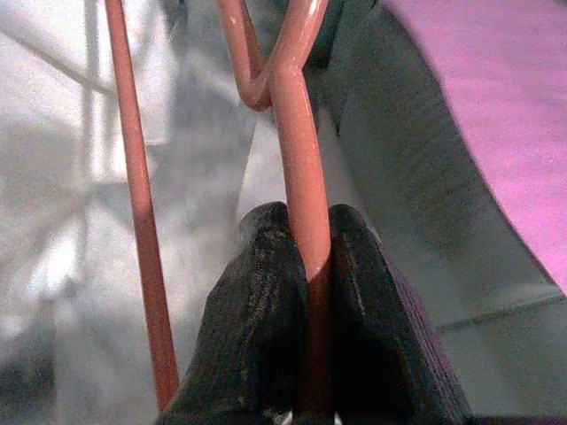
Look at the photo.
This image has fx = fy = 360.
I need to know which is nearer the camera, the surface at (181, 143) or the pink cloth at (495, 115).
the pink cloth at (495, 115)
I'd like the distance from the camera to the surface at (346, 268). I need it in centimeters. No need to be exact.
approx. 7 cm
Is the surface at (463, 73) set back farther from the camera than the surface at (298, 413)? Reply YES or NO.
YES
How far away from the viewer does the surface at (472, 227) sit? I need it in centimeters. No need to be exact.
approx. 50 cm
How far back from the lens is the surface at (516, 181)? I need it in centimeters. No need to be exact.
approx. 45 cm
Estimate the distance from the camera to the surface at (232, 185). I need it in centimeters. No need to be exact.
approx. 84 cm
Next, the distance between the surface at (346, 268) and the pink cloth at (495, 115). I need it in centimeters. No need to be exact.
approx. 52 cm
